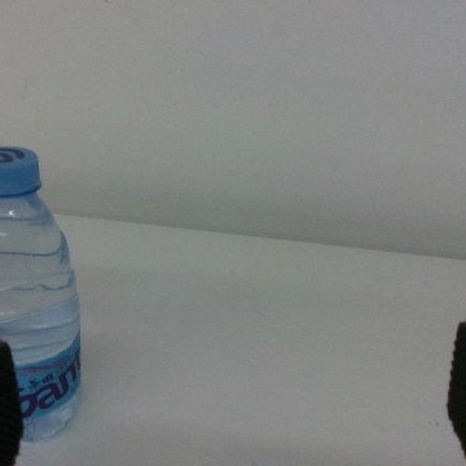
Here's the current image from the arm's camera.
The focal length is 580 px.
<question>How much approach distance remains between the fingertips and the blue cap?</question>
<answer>160 mm</answer>
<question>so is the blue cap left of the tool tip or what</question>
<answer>yes</answer>
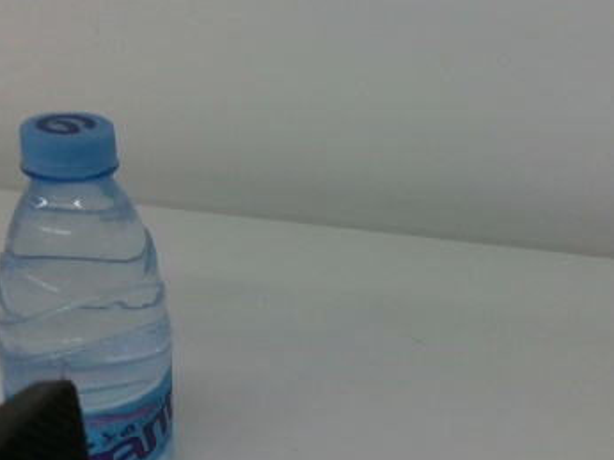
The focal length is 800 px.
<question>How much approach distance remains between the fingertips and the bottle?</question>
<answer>161 mm</answer>
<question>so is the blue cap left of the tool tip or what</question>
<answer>yes</answer>
